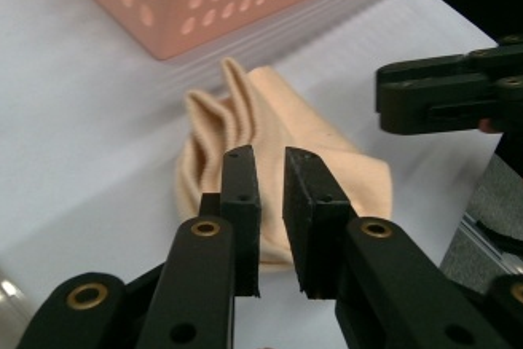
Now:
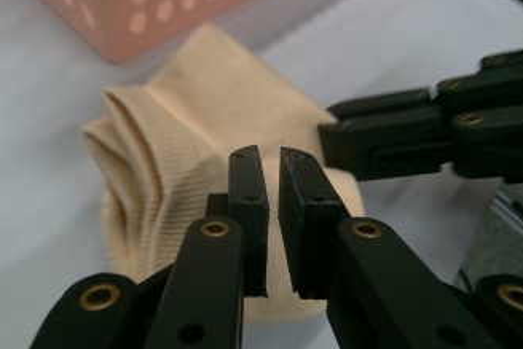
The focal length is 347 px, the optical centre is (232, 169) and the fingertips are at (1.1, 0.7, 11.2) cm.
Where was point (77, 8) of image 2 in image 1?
[135, 9]
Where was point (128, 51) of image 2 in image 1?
[175, 50]
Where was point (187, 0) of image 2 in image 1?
[227, 10]
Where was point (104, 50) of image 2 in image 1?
[154, 47]
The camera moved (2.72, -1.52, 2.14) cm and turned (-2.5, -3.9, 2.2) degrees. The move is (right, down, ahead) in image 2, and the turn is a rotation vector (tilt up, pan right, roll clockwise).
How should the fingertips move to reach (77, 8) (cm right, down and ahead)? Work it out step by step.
Same point in image 1: (135, 9)
Lens distortion: small
Without the rotation = (135, 9) rotated by (2.5, 3.9, -2.2) degrees = (152, -3)
Shift in x = 152 - 77 = 75 px
Pixels from centre = 152 - 232 = -80 px
Depth = (focal length * move right - pixels from centre * move ahead) / shift = (347 * 2.72 - (-80) * 2.14) / 75 = (943.84 - (-171.2)) / 75 = 1115.04 / 75 = 14.9 cm
Right of the camera = (x - centre x) * depth / focal length = (77 - 232) * 14.9 / 347 = -6.7 cm
Down from the camera = (y - centre y) * depth / focal length = (8 - 169) * 14.9 / 347 = -6.9 cm
Offset = (right, down, depth) - fingertips = (-6.7, -6.9, 14.9) - (1.1, 0.7, 11.2) = (-7.8, -7.6, 3.7) cm
Would closing now pinch that exact spot? no
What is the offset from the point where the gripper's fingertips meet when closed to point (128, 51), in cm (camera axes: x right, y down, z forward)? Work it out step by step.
Same point in image 1: (175, 50)
Lens distortion: small
Without the rotation = (175, 50) rotated by (2.5, 3.9, -2.2) degrees = (193, 36)
Shift in x = 193 - 128 = 65 px
Pixels from centre = 193 - 232 = -39 px
Depth = (focal length * move right - pixels from centre * move ahead) / shift = (347 * 2.72 - (-39) * 2.14) / 65 = (943.84 - (-83.46)) / 65 = 1027.3 / 65 = 15.8 cm
Right of the camera = (x - centre x) * depth / focal length = (128 - 232) * 15.8 / 347 = -4.7 cm
Down from the camera = (y - centre y) * depth / focal length = (51 - 169) * 15.8 / 347 = -5.4 cm
Offset = (right, down, depth) - fingertips = (-4.7, -5.4, 15.8) - (1.1, 0.7, 11.2) = (-5.8, -6.1, 4.6) cm
Would closing now pinch that exact spot? no
